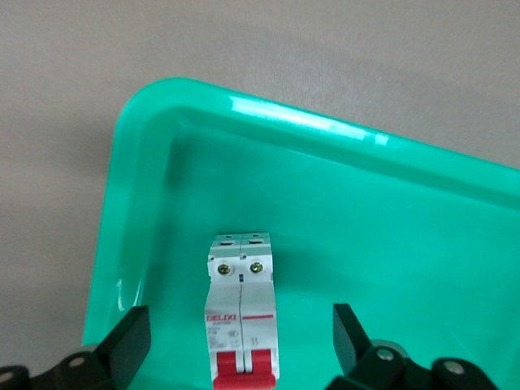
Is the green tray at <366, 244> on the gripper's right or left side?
right

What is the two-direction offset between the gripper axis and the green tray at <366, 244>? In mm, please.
right by 83 millimeters, then up by 20 millimeters

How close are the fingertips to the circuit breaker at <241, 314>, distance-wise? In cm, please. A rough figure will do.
1 centimeter

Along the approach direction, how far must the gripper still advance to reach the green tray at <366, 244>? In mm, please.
54 millimeters

